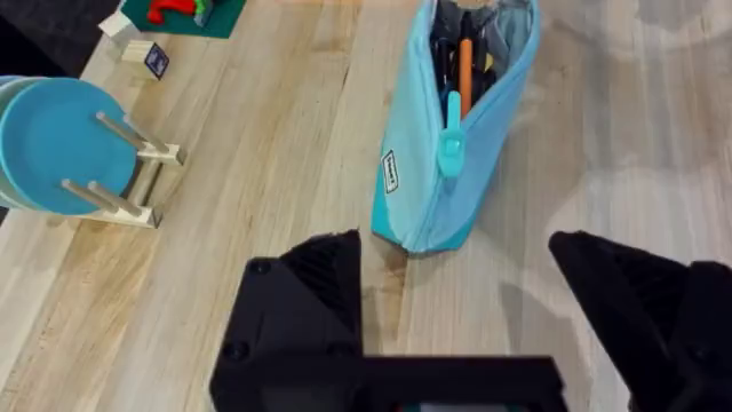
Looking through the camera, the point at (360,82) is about 42.4 centimeters away.
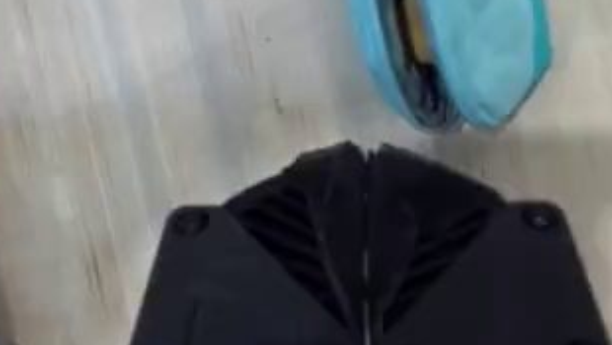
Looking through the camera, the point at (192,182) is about 39.9 centimeters away.
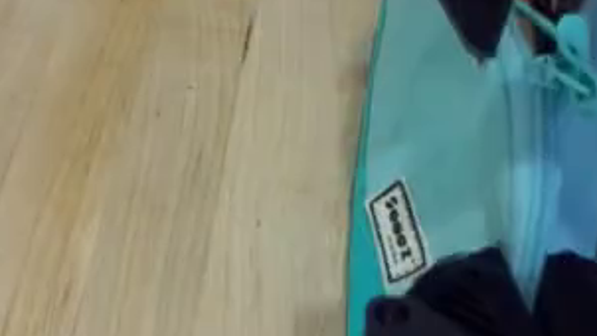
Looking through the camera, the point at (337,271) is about 27.9 centimeters away.
